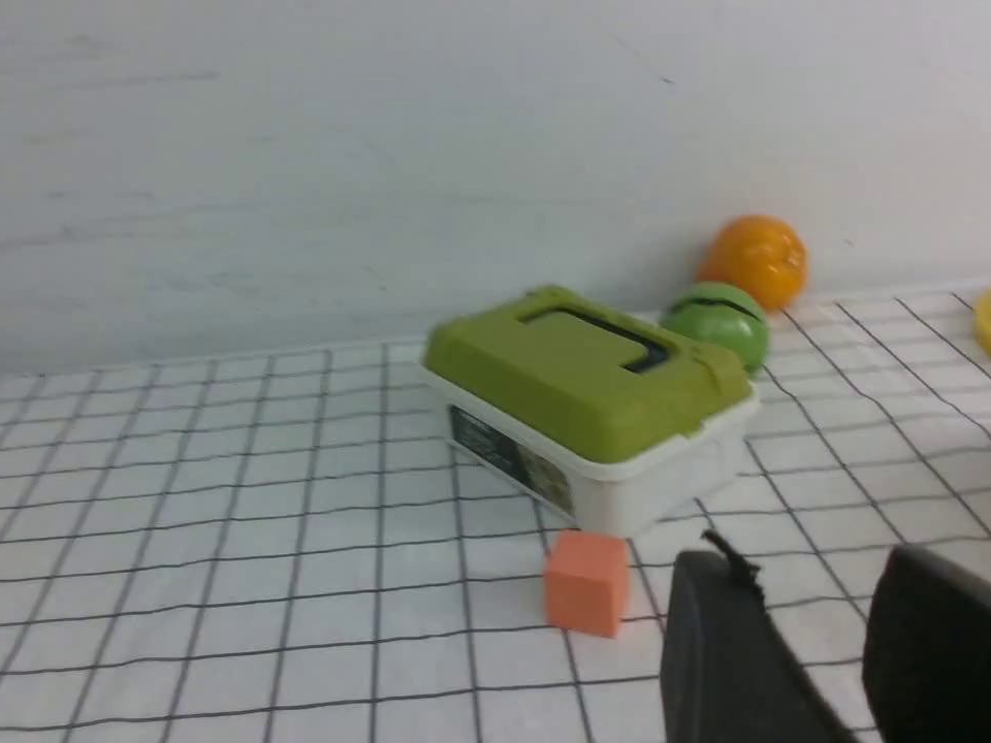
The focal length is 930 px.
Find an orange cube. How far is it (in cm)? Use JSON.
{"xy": [588, 558], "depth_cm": 40.2}
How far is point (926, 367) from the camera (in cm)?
58.9
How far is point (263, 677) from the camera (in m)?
0.402
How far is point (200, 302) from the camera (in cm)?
69.3
